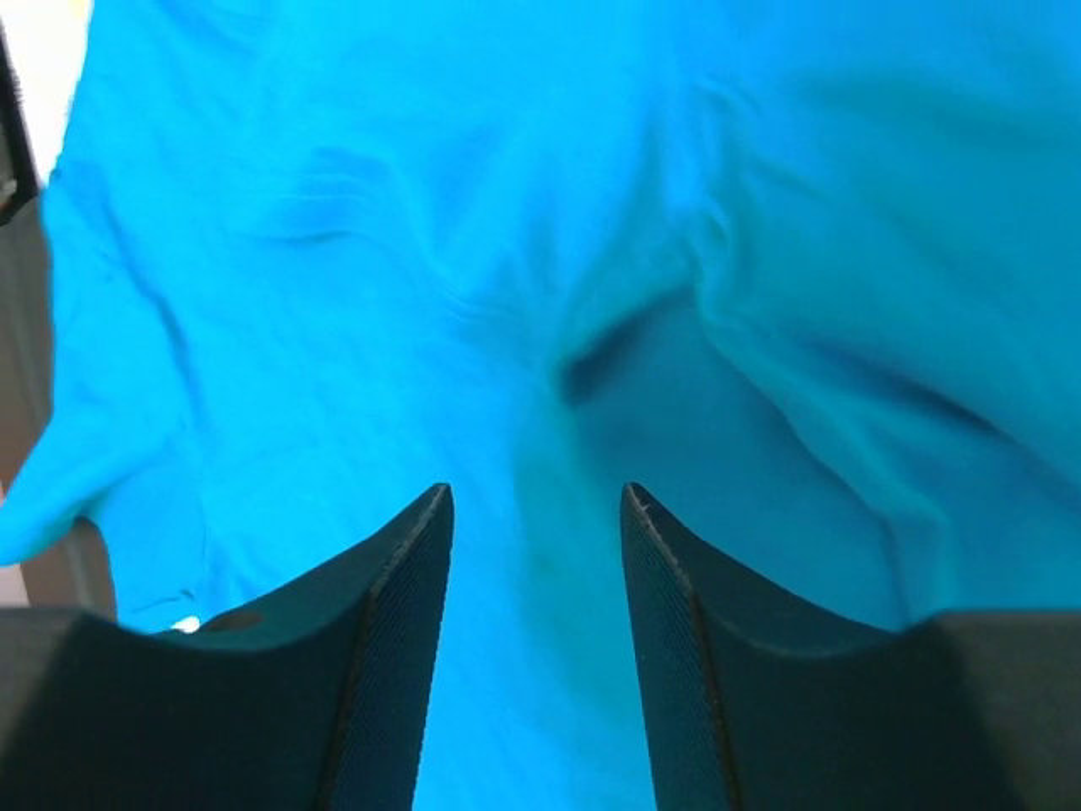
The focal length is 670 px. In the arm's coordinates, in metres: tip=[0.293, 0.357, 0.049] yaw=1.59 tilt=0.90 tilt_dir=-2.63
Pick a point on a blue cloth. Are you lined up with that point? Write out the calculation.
Blue cloth: pixel (740, 257)
Going straight down, the gripper lands at: (597, 474)
Error right in the picture ≈ 0.037 m
Error up in the picture ≈ 0.053 m
Picture right, in the arm's axes = (cos(yaw), sin(yaw)) = (cos(1.59), sin(1.59)) = (-0.019, 1.000)
Picture up, in the arm's axes = (-sin(yaw), cos(yaw)) = (-1.000, -0.019)
Move = error right × picture right + error up × picture up = 0.037 × (-0.019, 1.000) + 0.053 × (-1.000, -0.019) = (-0.054, 0.036) m
Target = tip + move = (0.293, 0.357) + (-0.054, 0.036) = (0.239, 0.393) m
Distance to move = √((-0.054)² + 0.036²) = 0.065 m
Lined up (within 0.02 m)? 0.065 ≥ 0.02, so no
